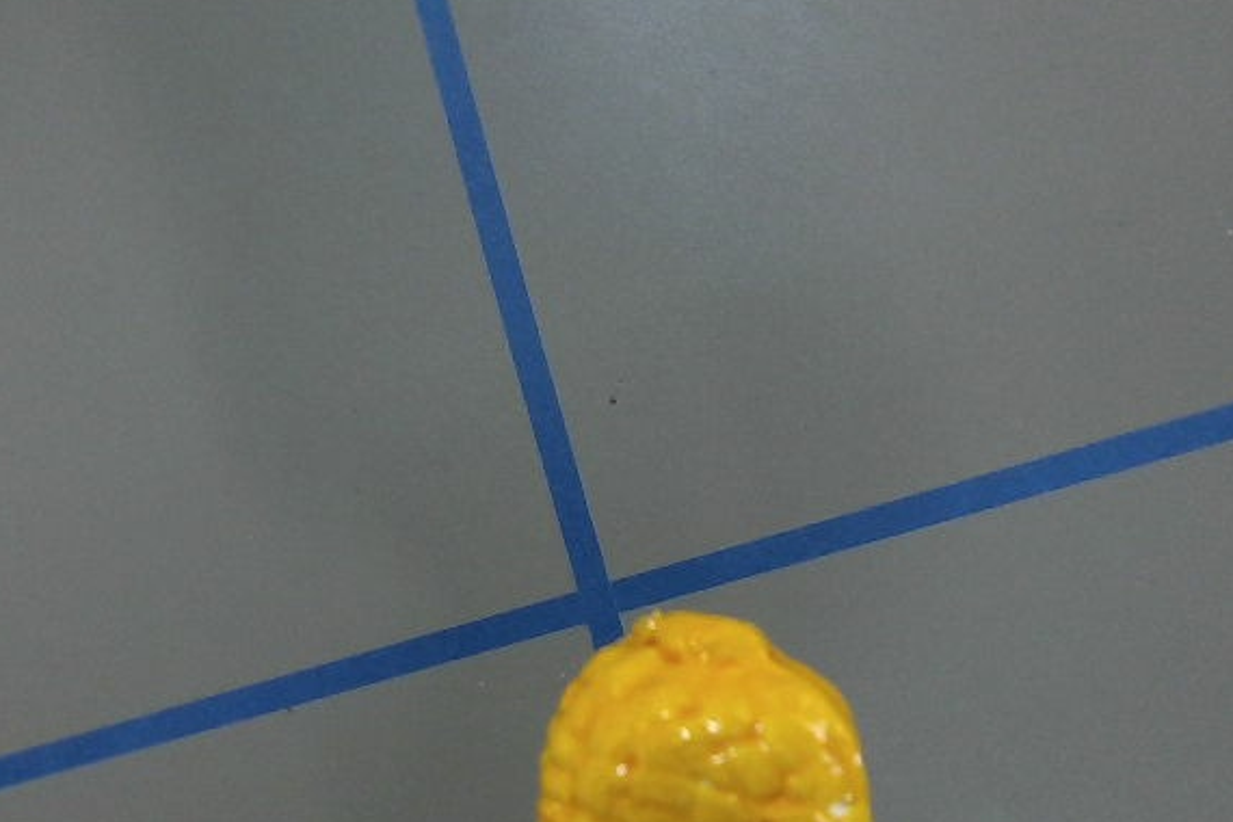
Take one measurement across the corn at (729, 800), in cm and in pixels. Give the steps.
True size ≈ 4.5 cm
Edge pixels: (541, 800), (868, 800)
Apparent size = 868 - 541 = 327 px
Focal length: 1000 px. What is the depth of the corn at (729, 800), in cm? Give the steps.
Depth = focal length × true size / apparent size = 1000 × 4.5 / 327 = 13.8 cm
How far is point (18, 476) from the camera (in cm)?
32.6
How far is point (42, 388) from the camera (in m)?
0.33
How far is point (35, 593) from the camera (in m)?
0.32
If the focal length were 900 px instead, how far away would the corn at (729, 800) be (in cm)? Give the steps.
Depth = focal length × true size / apparent size = 900 × 4.5 / 327 = 12.4 cm
